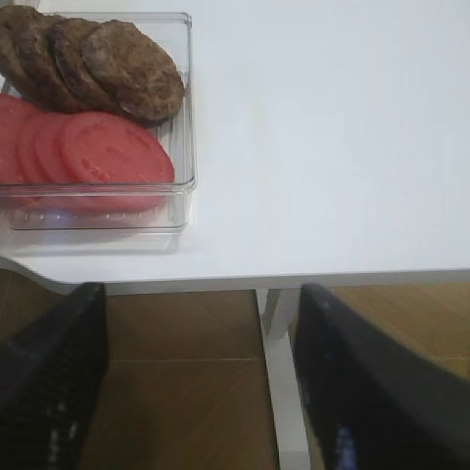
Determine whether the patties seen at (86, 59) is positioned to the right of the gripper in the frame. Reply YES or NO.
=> NO.
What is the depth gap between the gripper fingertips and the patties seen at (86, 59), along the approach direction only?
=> The patties seen at (86, 59): 24.3 centimetres.
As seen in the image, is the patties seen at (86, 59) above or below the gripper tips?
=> In the image, the patties seen at (86, 59) is above the gripper tips.
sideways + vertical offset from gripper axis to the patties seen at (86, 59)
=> Go 8.0 centimetres to the left and 5.0 centimetres up.
